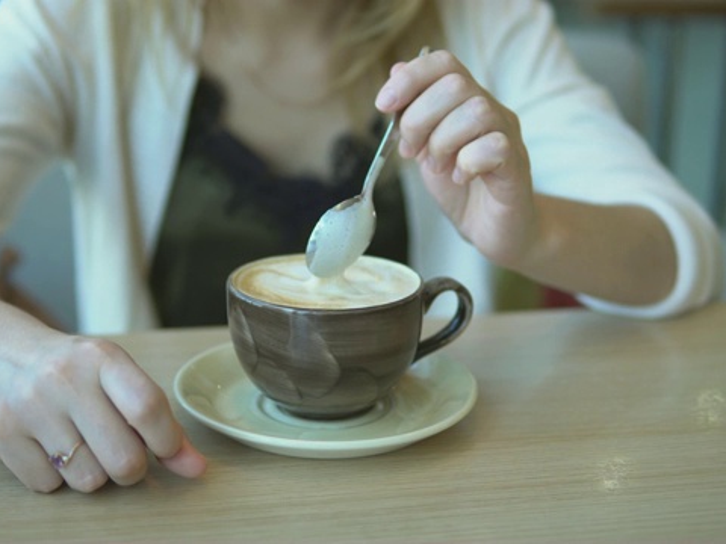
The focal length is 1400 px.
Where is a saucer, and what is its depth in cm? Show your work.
Position in the image: (324, 440)
Endpoints: (179, 401), (466, 413)
Size in pixels = √((466 − 179)² + (413 − 401)²) = 287 px
True size ≈ 15.3 cm
Distance = focal length × true size ÷ size in pixels = 1400 × 15.3 ÷ 287 = 74.6 cm
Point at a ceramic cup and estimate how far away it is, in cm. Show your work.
Position in the image: (333, 330)
Endpoints: (233, 339), (469, 321)
Size in pixels = √((469 − 233)² + (339 − 321)²) = 237 px
True size ≈ 12.0 cm
Distance = focal length × true size ÷ size in pixels = 1400 × 12.0 ÷ 237 = 70.9 cm
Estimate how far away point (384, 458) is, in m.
0.71
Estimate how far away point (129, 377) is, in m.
0.67
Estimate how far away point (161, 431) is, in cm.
66.8
